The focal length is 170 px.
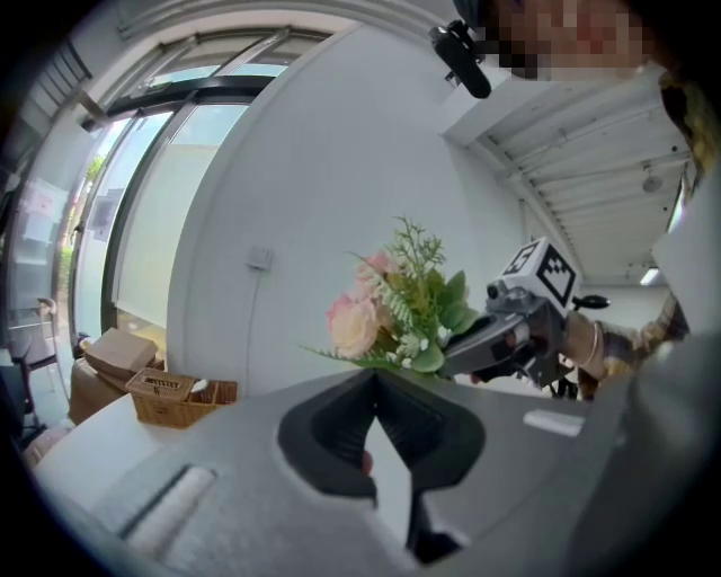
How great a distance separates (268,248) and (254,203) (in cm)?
22.8

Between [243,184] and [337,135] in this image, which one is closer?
[243,184]

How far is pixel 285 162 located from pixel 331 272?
1.889 feet

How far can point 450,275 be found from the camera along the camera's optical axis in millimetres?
940

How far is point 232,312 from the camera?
1.953 feet

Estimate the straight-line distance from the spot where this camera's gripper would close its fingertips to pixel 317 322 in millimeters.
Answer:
649

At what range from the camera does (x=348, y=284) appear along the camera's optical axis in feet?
2.472

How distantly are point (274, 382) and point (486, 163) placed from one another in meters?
2.160

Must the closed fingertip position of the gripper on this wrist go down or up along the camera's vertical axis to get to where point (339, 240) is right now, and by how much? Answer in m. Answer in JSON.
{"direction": "up", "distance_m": 0.259}

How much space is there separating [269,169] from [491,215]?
60.23 inches

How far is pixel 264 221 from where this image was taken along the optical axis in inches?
25.05

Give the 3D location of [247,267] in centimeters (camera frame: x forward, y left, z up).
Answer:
(61.8, 49.6, 7.8)

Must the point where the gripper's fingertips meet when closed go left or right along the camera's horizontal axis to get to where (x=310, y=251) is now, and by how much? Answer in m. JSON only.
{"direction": "left", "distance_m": 0.251}

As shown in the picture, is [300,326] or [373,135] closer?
[300,326]

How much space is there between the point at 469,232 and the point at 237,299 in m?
1.351

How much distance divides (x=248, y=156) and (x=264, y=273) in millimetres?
588

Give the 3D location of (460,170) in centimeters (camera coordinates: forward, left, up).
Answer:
(100.8, -67.9, 84.5)

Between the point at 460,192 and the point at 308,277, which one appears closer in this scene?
the point at 308,277

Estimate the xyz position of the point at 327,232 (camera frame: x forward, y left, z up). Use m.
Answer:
(0.722, 0.176, 0.238)

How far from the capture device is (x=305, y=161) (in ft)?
2.242

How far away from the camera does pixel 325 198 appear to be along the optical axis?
717 millimetres

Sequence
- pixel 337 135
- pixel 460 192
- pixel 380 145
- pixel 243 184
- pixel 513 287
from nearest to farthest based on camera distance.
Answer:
pixel 513 287
pixel 243 184
pixel 337 135
pixel 380 145
pixel 460 192

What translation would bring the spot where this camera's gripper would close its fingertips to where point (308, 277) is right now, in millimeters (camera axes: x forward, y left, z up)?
(589, 258, 90)

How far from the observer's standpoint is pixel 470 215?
1.023 metres

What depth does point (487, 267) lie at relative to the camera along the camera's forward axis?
1.081 meters

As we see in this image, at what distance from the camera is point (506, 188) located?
126.9cm

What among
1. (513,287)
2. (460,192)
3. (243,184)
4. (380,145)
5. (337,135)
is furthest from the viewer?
(460,192)
